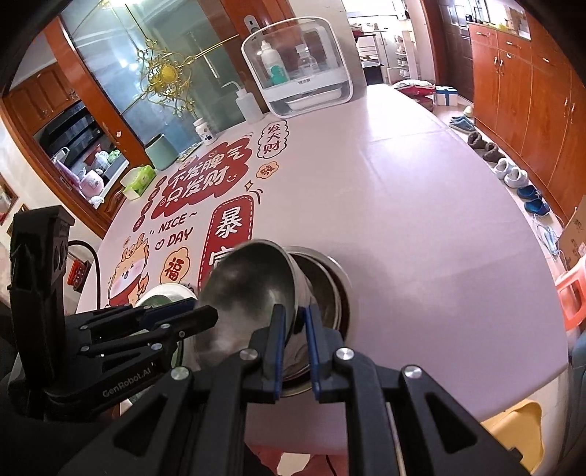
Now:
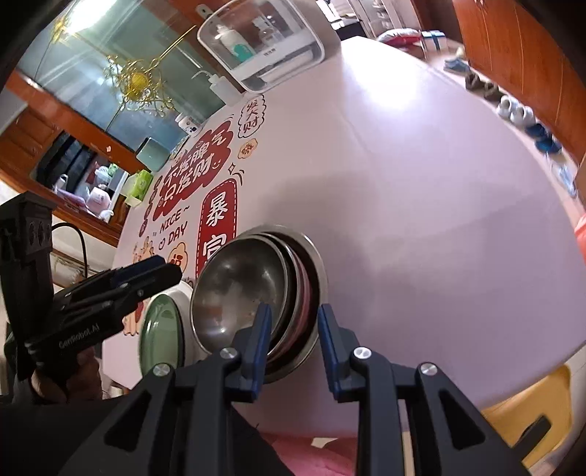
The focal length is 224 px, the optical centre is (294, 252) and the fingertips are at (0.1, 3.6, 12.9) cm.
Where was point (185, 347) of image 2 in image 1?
[183, 356]
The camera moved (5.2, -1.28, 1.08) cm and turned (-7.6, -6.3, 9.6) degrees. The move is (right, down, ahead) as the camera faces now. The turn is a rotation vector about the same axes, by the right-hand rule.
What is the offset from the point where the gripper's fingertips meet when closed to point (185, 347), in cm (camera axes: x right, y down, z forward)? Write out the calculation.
Match in image 1: (183, 356)
Lens distortion: too large to triangulate
Estimated depth: about 24.6 cm
Right of the camera: about -14.1 cm
Down from the camera: about 12.2 cm
Offset = (right, down, depth) - fingertips = (-14.1, 12.2, 24.6) - (0.1, 3.6, 12.9) = (-14.2, 8.6, 11.7) cm
Would closing now pinch that exact spot? no
